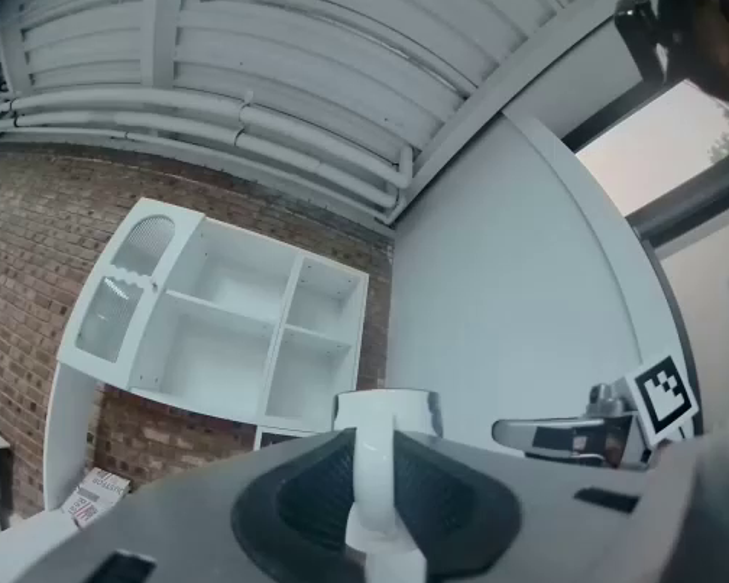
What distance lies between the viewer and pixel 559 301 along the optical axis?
52.5 cm

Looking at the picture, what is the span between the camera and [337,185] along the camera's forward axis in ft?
4.387

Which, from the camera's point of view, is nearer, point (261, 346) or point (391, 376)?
point (261, 346)

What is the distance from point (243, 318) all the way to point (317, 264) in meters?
0.363

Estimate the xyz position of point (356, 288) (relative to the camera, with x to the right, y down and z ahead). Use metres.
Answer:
(-0.035, -0.014, 0.973)

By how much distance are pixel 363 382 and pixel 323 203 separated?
119.9cm

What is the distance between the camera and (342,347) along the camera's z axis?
83.4 cm

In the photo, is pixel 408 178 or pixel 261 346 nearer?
pixel 261 346

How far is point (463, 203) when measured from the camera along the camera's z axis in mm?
1081

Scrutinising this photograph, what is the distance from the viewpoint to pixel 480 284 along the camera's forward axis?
0.822 metres

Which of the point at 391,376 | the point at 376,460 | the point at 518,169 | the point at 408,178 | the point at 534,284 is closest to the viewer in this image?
the point at 376,460

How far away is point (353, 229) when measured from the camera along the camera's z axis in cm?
151.4

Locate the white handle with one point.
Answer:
(372,495)

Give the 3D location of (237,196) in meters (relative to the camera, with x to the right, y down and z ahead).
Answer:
(-0.766, -0.599, 1.210)

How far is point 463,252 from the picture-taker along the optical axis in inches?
38.25

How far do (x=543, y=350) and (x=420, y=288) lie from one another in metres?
0.716

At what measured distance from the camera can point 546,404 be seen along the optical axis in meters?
0.446

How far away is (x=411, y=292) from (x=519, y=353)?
70.6 cm
